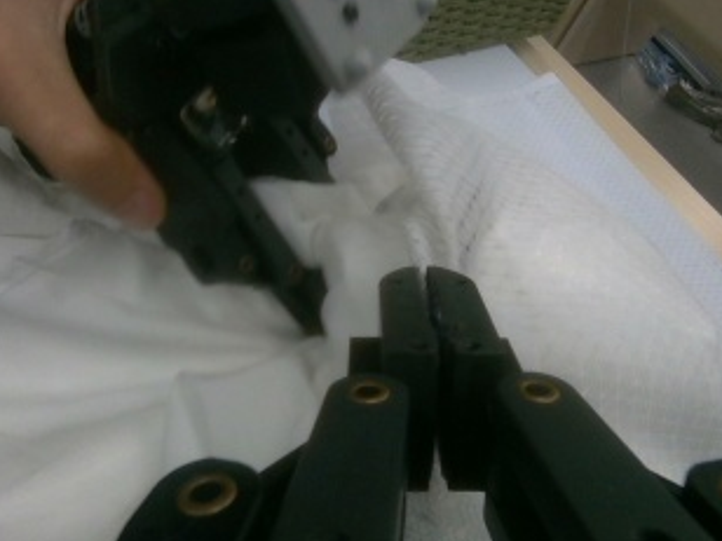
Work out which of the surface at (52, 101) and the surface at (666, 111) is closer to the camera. the surface at (52, 101)
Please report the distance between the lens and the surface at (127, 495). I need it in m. 0.192m
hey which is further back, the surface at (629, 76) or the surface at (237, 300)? the surface at (629, 76)
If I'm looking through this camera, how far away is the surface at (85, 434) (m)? 0.201m
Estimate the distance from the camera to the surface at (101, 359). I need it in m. 0.215m
